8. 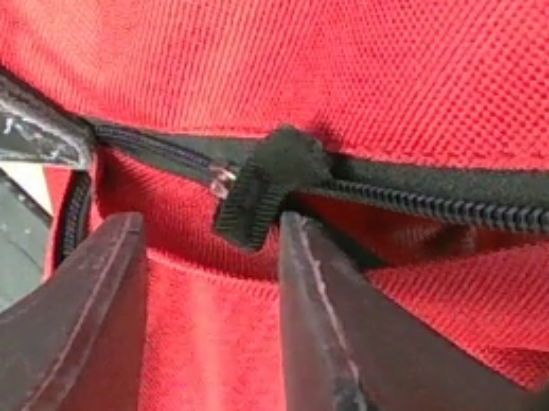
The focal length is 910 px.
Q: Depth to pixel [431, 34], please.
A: Roughly 5.6 inches.
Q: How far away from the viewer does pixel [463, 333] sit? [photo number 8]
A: Roughly 6.9 inches.
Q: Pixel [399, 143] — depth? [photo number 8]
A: Roughly 6.0 inches.
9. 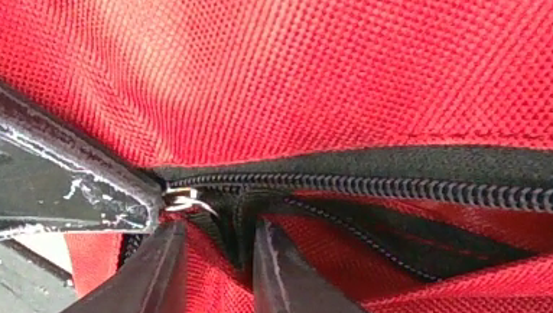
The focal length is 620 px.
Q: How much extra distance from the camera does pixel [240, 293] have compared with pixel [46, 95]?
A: Roughly 1.4 inches.
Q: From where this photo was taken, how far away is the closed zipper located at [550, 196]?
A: Roughly 3.8 inches.
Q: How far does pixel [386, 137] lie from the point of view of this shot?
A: Roughly 4.1 inches.
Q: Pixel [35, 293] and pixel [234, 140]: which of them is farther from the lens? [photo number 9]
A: Pixel [35, 293].
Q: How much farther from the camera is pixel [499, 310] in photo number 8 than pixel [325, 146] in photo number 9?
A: 2.3 inches.
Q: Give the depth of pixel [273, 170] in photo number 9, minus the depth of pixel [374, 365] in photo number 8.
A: 1.3 inches.
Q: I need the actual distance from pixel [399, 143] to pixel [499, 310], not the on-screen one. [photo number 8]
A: Roughly 1.5 inches.
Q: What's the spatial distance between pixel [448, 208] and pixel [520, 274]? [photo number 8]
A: Roughly 0.8 inches.
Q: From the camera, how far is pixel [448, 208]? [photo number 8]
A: Roughly 6.0 inches.
